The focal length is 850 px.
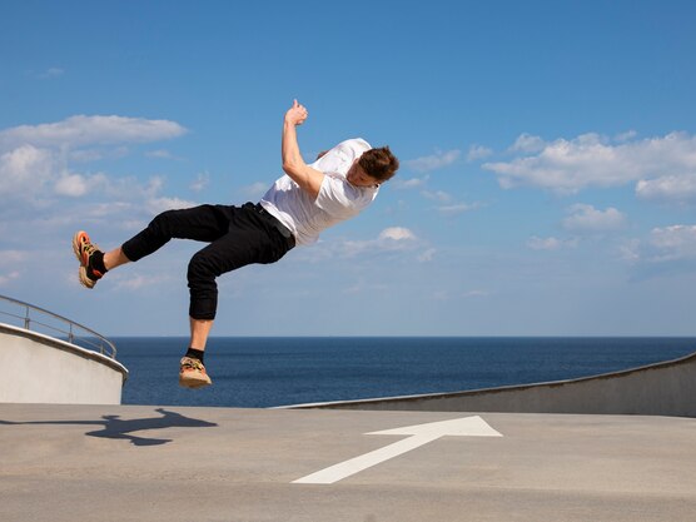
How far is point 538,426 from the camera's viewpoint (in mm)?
8023

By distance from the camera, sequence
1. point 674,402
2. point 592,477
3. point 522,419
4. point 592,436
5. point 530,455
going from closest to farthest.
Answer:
point 592,477 → point 530,455 → point 592,436 → point 522,419 → point 674,402

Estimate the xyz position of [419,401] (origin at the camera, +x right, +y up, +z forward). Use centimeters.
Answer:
(131, -255, 1553)

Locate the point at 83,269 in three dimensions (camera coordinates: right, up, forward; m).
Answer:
(-2.20, -0.07, 7.02)

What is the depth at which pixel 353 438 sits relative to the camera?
673 centimetres

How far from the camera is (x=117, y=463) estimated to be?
5.38 m

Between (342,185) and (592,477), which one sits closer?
(592,477)

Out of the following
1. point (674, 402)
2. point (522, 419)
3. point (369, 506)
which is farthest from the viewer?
point (674, 402)

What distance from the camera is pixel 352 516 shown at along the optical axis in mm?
3757

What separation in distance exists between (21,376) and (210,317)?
1257cm

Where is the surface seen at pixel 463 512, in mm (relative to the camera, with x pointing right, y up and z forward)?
(527, -1145, 3881)

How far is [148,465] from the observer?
17.4ft

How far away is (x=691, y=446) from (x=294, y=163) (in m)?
3.65

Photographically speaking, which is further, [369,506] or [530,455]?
[530,455]

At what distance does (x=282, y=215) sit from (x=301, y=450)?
1.78m

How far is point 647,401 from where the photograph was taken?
548 inches

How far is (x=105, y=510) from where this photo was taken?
3933 millimetres

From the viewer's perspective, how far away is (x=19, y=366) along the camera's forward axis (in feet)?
56.8

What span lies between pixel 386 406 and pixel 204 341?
9.95 meters

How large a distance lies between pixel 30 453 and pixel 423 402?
1038 cm

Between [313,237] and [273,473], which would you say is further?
[313,237]

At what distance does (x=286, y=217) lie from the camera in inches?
259

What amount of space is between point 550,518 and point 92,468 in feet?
9.34
